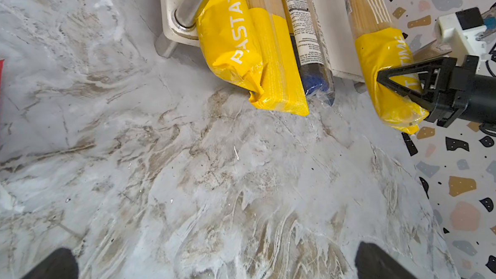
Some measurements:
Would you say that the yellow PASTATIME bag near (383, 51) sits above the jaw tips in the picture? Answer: yes
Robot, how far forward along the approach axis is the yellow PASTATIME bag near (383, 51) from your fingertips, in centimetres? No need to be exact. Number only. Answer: 34
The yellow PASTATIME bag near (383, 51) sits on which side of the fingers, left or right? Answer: right
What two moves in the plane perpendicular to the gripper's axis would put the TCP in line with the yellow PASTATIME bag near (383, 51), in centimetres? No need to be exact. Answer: 25 to the right; 3 down
